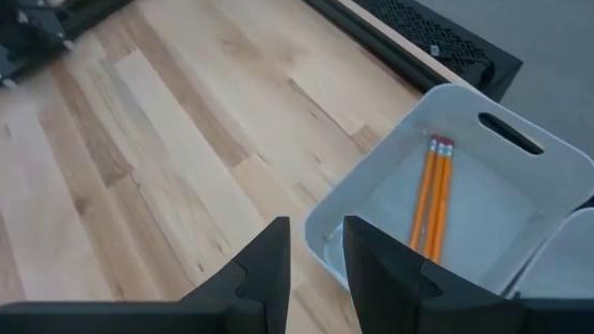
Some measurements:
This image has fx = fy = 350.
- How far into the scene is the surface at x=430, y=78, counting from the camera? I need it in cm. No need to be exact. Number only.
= 38
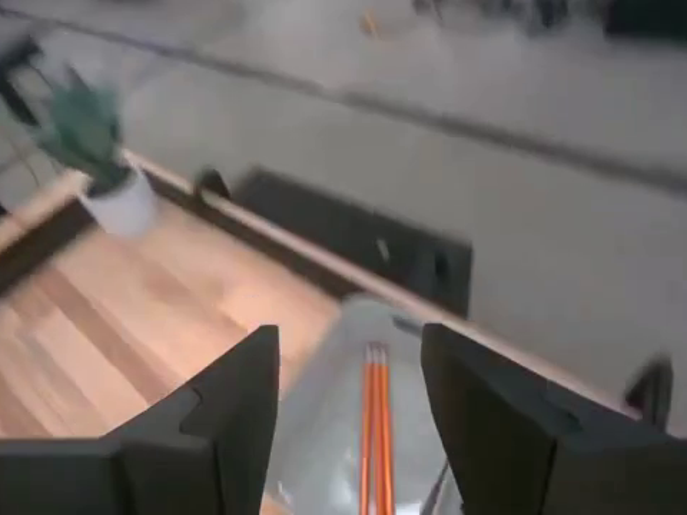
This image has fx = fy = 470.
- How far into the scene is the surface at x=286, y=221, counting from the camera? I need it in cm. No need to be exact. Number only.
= 103
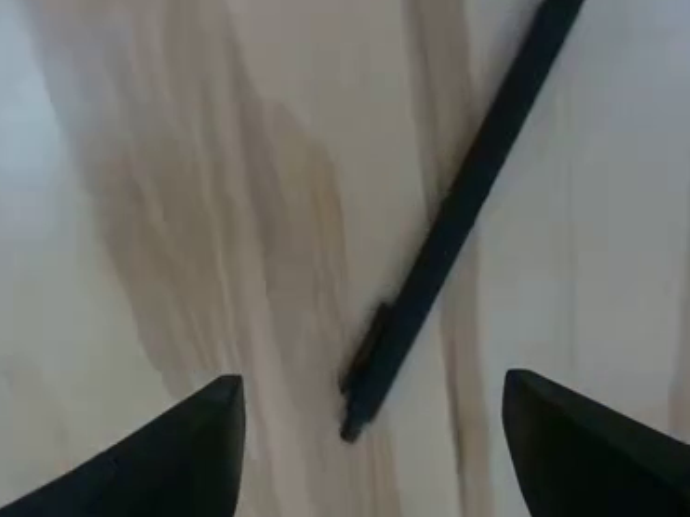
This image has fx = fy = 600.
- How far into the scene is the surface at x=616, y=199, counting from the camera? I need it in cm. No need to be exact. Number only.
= 18
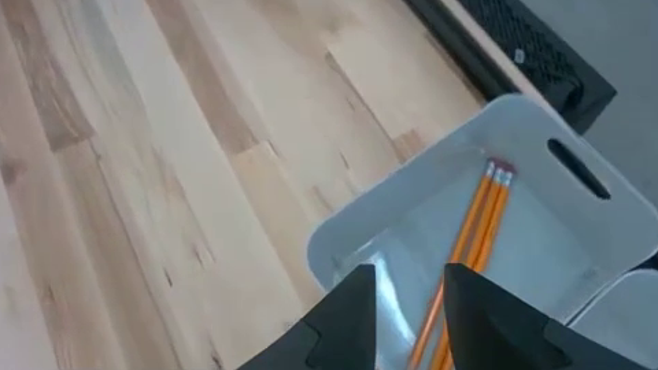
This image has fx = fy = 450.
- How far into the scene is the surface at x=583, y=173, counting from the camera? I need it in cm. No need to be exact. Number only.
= 30
